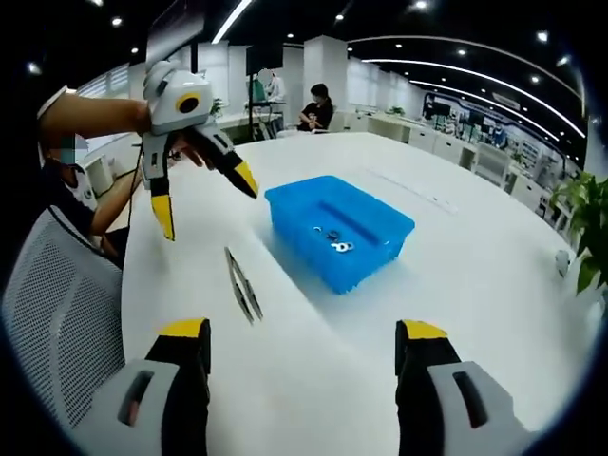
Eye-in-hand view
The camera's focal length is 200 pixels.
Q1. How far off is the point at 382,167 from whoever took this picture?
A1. ~53.2 cm

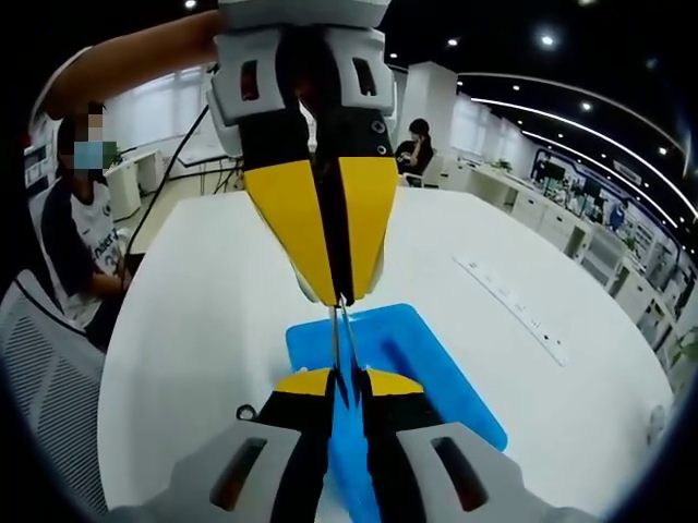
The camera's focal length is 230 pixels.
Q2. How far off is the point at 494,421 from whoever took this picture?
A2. ~11.7 cm

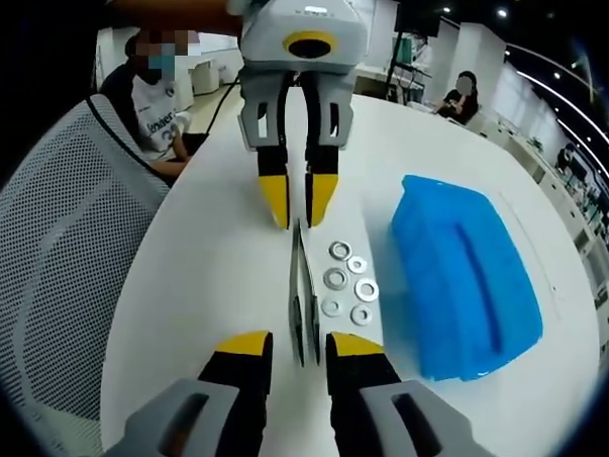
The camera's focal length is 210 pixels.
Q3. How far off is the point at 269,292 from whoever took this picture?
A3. ~14.7 cm

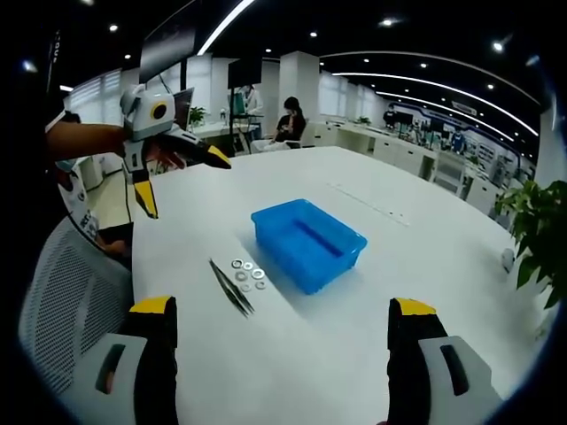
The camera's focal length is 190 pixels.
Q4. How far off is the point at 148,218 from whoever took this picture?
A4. ~37.9 cm

